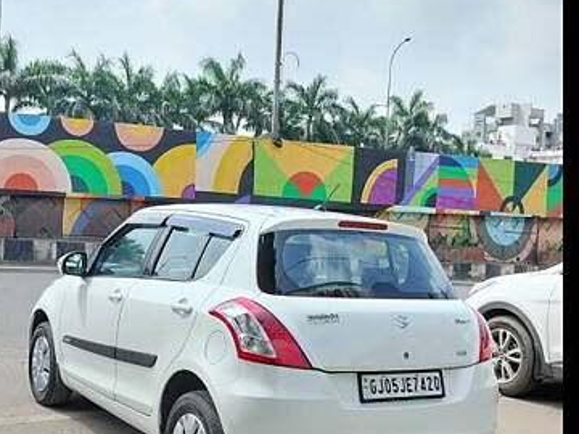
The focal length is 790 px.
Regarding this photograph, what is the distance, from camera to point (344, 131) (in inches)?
1715

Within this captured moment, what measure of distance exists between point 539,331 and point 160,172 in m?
18.5

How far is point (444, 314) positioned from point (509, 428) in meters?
2.25

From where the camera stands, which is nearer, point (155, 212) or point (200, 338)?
point (200, 338)

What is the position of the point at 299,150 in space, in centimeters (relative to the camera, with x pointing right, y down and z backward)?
(34, -217, -2590)

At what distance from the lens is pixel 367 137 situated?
4444cm

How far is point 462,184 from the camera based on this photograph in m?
27.4

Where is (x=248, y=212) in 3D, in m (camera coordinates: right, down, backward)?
(-0.22, -0.02, -4.33)

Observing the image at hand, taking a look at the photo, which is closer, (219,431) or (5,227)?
(219,431)

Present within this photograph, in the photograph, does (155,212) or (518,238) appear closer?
(155,212)

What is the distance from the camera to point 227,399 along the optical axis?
3.56 meters

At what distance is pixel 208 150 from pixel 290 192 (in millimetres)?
3080

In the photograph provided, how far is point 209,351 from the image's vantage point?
3.74 metres

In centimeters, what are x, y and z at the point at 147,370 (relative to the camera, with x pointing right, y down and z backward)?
(-77, 83, -424)

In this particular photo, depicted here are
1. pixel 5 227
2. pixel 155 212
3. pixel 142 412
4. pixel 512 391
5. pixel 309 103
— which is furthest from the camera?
pixel 309 103

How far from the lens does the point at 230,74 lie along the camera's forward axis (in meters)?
40.9

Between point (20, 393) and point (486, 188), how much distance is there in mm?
23631

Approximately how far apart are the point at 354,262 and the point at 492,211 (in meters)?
24.8

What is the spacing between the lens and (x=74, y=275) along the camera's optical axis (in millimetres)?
5369

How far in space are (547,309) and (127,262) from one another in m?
3.46

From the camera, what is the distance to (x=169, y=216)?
4847 millimetres

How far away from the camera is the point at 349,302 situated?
148 inches

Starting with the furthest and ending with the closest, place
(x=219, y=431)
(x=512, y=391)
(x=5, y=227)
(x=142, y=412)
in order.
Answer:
(x=5, y=227) → (x=512, y=391) → (x=142, y=412) → (x=219, y=431)
